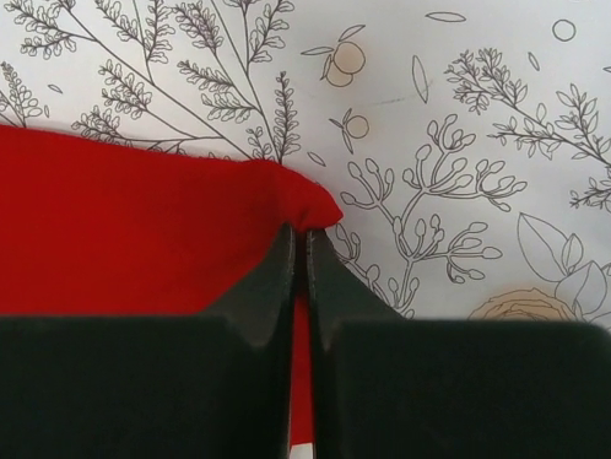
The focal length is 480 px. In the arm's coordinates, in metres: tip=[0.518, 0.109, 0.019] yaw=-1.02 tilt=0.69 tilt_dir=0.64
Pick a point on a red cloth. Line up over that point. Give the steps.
Red cloth: at (38, 222)
Where the gripper would land: (303, 228)
Error right in the picture ≈ -0.087 m
Error up in the picture ≈ 0.000 m
Picture right, in the arm's axes = (cos(yaw), sin(yaw)) = (cos(-1.02), sin(-1.02)) = (0.523, -0.852)
Picture up, in the arm's axes = (-sin(yaw), cos(yaw)) = (0.852, 0.523)
Move = error right * picture right + error up * picture up = -0.087 * (0.523, -0.852) + 0.000 * (0.852, 0.523) = (-0.046, 0.074) m
New position = tip + move = (0.518, 0.109) + (-0.046, 0.074) = (0.472, 0.183) m
Length of the move = sqrt((-0.046)^2 + 0.074^2) = 0.087 m
Lined up before the move (within 0.02 m)? 0.087 >= 0.02, so no
